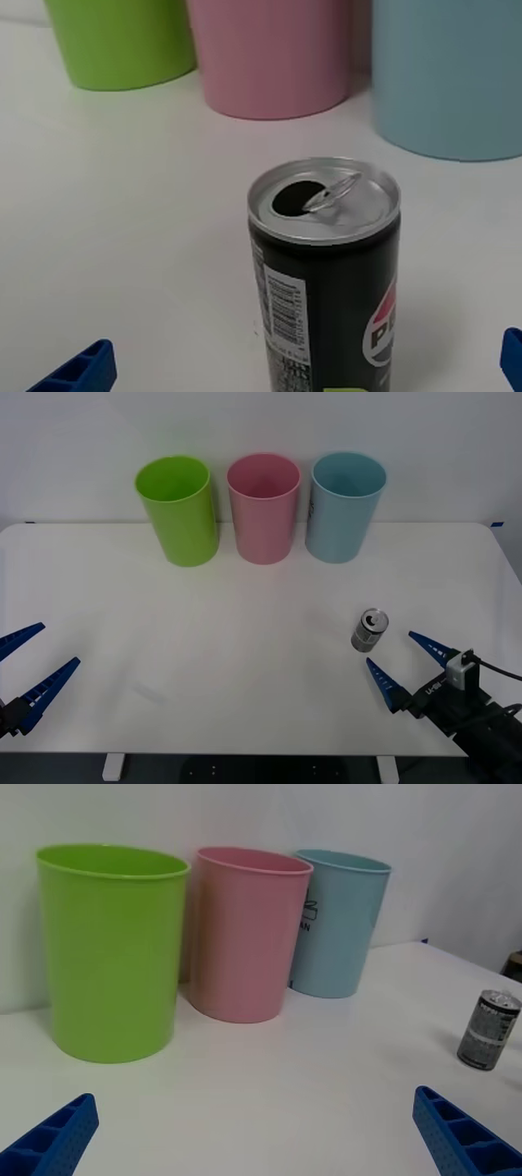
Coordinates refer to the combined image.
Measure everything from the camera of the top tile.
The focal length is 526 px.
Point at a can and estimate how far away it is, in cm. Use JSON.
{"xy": [325, 299], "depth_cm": 16.6}
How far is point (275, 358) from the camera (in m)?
0.194
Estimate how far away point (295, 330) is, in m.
0.176
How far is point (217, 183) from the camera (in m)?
0.384
